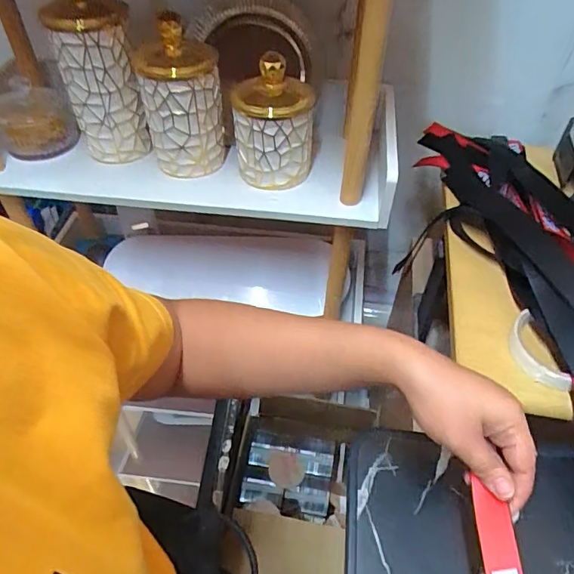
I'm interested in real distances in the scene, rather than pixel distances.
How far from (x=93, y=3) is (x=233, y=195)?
30.6 cm

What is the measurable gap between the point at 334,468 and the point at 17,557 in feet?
2.876

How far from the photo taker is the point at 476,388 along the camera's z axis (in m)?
0.335

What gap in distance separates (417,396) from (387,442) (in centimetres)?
12.4

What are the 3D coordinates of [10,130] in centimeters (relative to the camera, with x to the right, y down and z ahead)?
(-41.1, -23.3, 71.2)

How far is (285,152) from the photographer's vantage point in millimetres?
609

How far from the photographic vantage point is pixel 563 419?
0.439m

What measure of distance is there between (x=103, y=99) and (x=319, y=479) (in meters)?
0.800

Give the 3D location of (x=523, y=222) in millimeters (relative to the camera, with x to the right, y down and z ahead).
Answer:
(259, -71, 526)

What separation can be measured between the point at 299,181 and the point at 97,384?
0.464 metres

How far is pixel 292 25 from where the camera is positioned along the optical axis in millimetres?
810

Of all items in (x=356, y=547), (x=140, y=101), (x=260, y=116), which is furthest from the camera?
(x=140, y=101)

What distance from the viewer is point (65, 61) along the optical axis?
2.057 ft

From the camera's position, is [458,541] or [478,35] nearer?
[458,541]

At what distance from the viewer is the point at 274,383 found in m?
0.397

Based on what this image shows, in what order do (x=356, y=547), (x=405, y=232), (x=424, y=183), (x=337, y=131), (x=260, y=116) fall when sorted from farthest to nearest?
(x=405, y=232)
(x=424, y=183)
(x=337, y=131)
(x=260, y=116)
(x=356, y=547)

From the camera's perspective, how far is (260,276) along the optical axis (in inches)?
34.92

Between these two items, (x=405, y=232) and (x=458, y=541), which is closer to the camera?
(x=458, y=541)

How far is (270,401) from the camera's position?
94.8cm

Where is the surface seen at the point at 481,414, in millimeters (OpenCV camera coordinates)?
(135, 88, 332)

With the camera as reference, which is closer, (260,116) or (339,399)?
(260,116)

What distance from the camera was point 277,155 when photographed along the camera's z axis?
61.0 cm

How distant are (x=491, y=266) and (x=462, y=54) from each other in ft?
1.323
